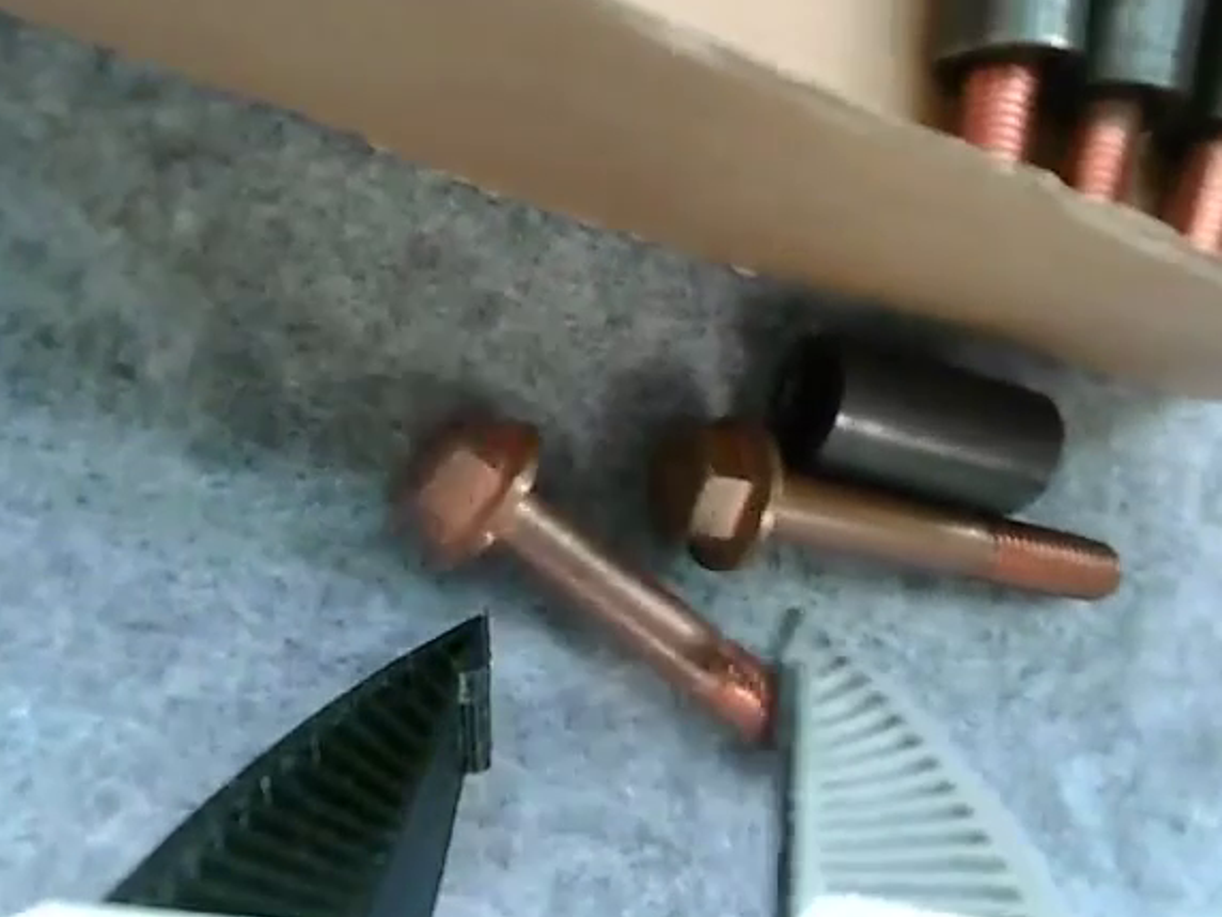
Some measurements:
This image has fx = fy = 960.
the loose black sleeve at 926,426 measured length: 36 millimeters.
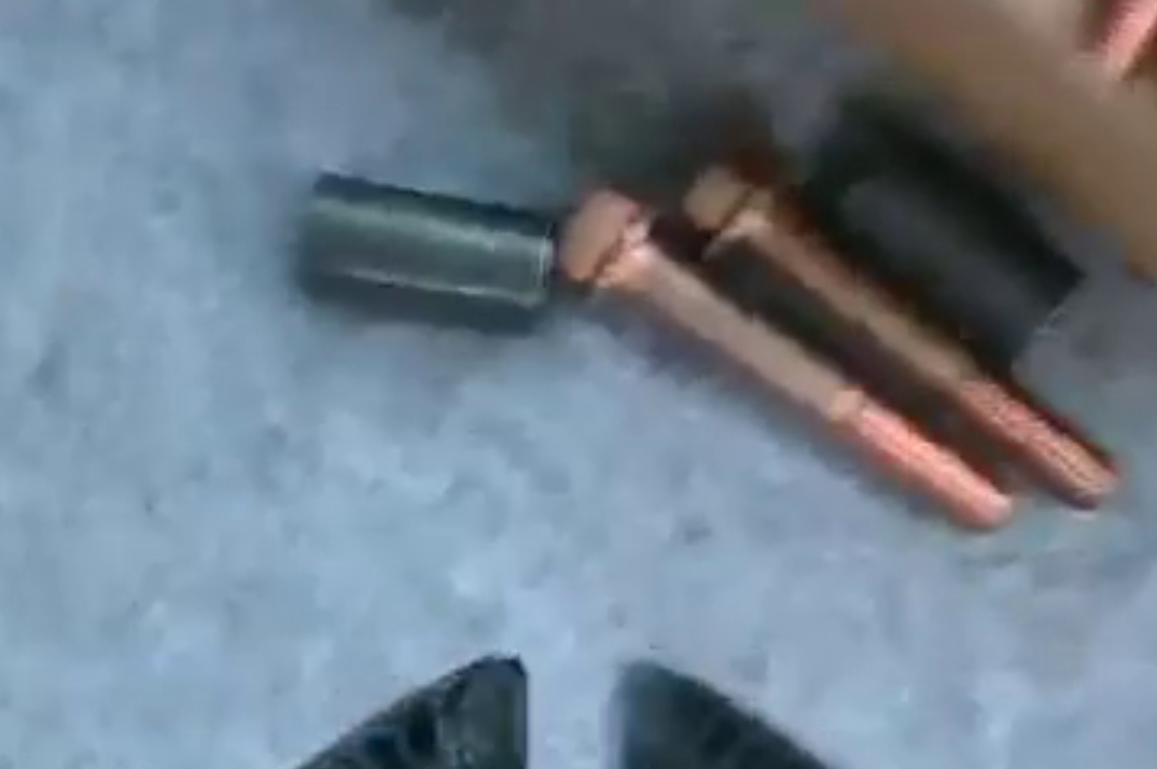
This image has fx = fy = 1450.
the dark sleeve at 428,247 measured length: 38 millimeters.
